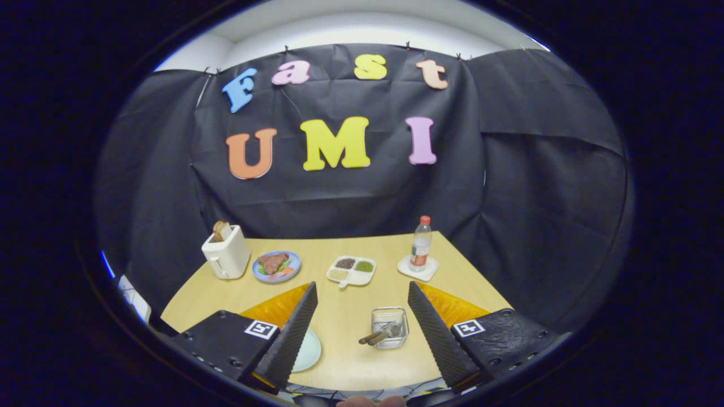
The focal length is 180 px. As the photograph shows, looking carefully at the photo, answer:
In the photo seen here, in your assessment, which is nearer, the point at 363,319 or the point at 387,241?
the point at 363,319

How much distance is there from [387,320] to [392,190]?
2.529 ft

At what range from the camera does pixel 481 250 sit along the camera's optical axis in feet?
3.137

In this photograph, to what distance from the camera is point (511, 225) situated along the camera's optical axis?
737mm

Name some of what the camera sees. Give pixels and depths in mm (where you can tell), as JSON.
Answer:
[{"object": "pale round plate", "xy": [309, 350]}, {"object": "clear wire cutlery holder", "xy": [389, 327]}, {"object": "white toaster", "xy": [226, 254], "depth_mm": 470}]

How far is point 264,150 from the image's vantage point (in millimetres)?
856

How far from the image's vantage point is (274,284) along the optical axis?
1.702 ft

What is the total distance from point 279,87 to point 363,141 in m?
0.668

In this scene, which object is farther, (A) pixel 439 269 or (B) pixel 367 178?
(B) pixel 367 178

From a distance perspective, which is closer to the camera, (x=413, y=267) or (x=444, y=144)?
(x=413, y=267)

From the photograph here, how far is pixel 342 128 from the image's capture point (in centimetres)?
87.9

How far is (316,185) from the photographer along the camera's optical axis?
3.102 feet

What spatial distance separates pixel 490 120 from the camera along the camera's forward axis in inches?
29.69

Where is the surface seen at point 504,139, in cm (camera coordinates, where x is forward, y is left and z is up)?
(70.6, -74.3, 42.5)

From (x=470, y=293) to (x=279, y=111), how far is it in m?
1.290

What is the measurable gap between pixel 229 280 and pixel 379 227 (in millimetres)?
840

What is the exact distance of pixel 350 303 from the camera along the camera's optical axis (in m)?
0.459

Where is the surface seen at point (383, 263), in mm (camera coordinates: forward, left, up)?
(678, -62, -247)
